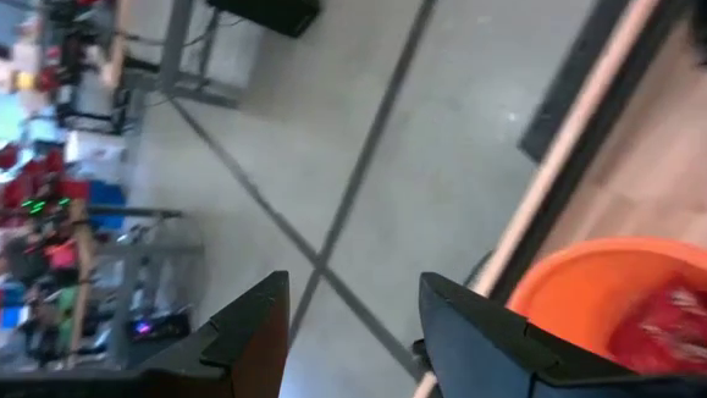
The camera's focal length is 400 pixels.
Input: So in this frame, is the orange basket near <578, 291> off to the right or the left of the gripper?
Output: Right
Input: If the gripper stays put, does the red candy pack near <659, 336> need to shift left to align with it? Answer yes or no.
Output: Yes
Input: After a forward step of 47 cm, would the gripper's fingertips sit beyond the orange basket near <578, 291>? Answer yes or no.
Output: Yes
